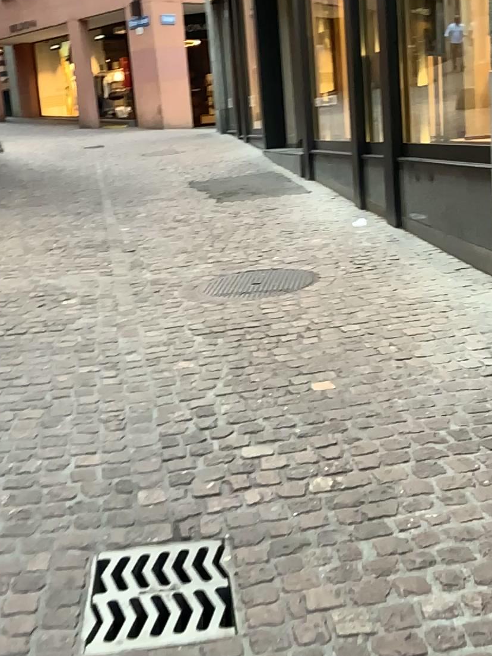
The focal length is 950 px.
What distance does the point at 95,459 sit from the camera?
3283 millimetres

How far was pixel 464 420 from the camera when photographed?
329 cm

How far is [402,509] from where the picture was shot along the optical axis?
2.73 m

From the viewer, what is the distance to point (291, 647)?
2.17m

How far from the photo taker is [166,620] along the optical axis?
2.34m

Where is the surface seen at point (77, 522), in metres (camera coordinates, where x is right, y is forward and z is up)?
(-0.51, 2.86, -0.58)

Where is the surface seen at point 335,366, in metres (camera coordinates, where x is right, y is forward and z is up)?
(0.37, 3.96, -0.16)

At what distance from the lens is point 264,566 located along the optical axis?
253 centimetres

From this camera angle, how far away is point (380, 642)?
2.14 metres

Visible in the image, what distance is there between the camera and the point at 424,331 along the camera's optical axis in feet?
14.1

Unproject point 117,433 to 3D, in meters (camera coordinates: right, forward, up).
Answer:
(-0.47, 3.50, -0.39)

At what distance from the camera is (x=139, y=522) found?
9.36 ft
